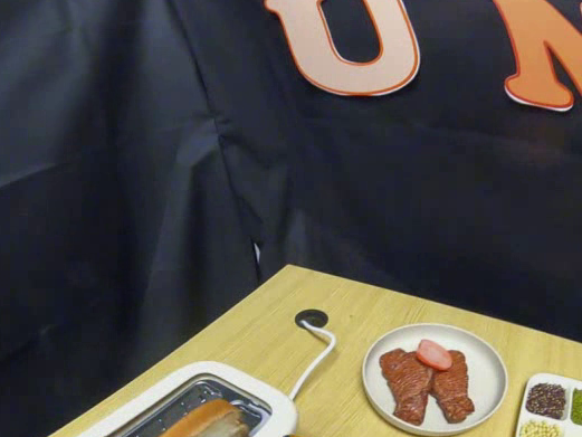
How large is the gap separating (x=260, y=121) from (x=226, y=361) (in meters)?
0.701

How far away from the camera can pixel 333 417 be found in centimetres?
38.1

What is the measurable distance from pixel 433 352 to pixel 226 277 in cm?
72.9

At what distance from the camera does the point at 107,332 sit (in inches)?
30.71

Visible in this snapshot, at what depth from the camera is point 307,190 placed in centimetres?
94.7

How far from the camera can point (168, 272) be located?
3.023ft

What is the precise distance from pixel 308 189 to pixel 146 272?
1.623 feet

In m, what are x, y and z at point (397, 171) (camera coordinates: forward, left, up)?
(0.745, -0.224, 0.118)

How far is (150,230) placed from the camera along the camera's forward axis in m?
0.907

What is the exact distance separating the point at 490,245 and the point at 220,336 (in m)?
0.542

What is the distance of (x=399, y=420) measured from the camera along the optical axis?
0.347 m

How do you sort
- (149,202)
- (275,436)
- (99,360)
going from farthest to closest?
(149,202) > (99,360) > (275,436)

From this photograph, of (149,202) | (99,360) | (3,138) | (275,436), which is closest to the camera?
(275,436)

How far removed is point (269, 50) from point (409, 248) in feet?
2.031

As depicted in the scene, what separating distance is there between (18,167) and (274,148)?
0.621 meters

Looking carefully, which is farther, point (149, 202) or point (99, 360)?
point (149, 202)

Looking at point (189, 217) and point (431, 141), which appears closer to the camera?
point (431, 141)

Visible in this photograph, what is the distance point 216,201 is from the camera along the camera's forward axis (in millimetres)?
1002

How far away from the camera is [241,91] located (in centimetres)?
92.8

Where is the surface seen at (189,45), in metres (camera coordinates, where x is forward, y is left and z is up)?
(0.916, 0.242, 0.582)

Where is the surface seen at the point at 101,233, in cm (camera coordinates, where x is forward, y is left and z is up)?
(78.5, 44.4, -2.6)

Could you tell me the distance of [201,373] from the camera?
26.6cm
